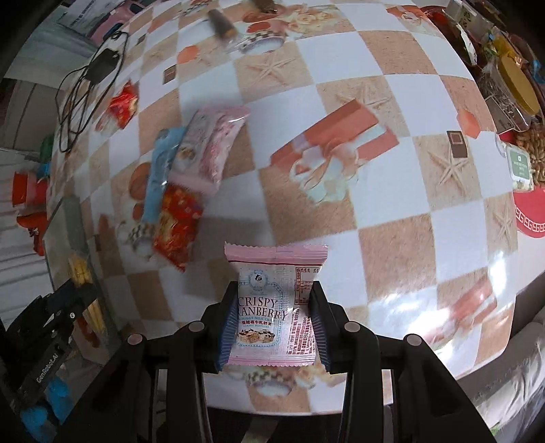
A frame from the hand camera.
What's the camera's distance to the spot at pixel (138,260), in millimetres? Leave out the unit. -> 215
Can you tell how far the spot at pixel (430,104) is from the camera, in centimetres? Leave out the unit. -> 12.6
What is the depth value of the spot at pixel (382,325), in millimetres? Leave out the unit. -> 161
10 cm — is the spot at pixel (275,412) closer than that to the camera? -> Nope.
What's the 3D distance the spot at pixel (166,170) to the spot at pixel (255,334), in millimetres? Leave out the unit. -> 178
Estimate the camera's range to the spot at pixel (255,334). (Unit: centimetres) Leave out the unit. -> 10.7
